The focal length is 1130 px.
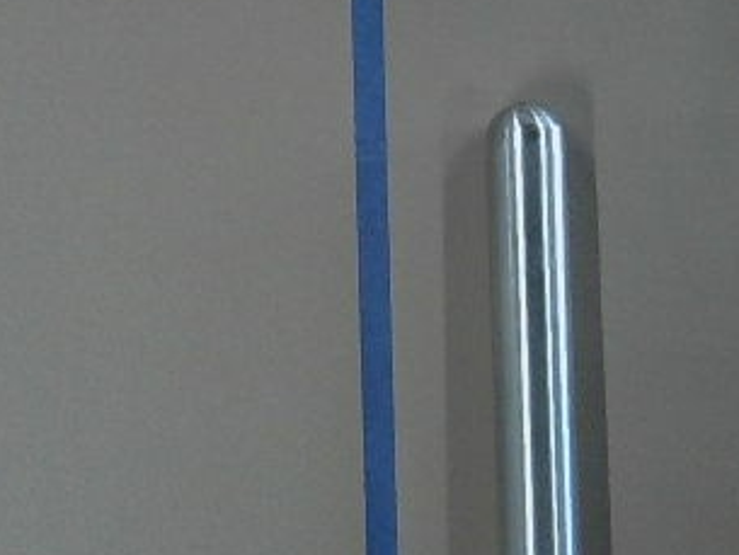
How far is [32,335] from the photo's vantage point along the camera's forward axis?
34.8cm

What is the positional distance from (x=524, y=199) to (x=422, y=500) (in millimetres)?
99

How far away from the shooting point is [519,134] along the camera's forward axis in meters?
0.334

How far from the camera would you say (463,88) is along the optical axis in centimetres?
34.6

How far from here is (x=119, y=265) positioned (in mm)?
347

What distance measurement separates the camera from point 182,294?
0.348 m

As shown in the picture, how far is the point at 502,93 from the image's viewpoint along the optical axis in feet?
1.136

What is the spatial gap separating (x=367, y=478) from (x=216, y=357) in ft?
0.196

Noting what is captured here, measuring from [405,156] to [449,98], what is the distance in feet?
0.074

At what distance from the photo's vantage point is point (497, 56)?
345mm

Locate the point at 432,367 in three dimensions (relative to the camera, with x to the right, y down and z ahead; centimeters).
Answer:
(2.0, 2.8, 35.2)

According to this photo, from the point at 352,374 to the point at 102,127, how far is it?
0.108m

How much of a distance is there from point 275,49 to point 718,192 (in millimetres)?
145

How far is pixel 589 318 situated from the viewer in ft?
1.155

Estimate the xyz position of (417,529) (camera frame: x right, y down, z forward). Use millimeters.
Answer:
(15, 78, 356)

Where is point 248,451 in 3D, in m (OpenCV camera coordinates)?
(-0.037, 0.054, 0.353)

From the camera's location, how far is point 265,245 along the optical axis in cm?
34.8
